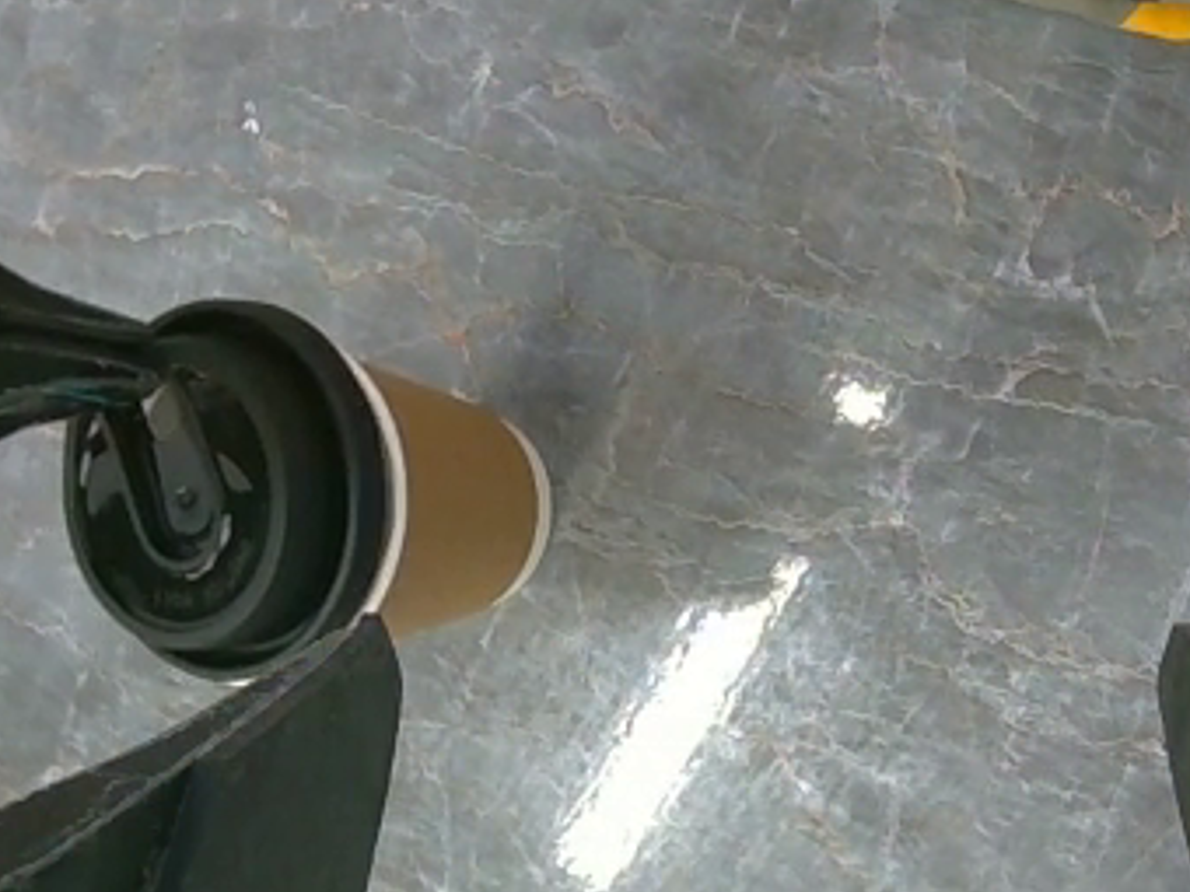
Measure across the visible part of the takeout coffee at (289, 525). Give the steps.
True size ≈ 8.0 cm
Opposite edges: (216, 678), (366, 366)
Size in pixels = √((366 - 216)² + (678 - 366)²) = 346 px
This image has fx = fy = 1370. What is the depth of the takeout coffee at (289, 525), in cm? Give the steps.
Distance = focal length · true size / size in pixels = 1370 · 8.0 / 346 = 31.7 cm
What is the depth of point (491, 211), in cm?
42.2
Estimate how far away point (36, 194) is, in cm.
49.4
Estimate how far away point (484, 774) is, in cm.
41.3
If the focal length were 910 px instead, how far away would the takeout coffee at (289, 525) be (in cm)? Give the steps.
Distance = focal length · true size / size in pixels = 910 · 8.0 / 346 = 21.0 cm
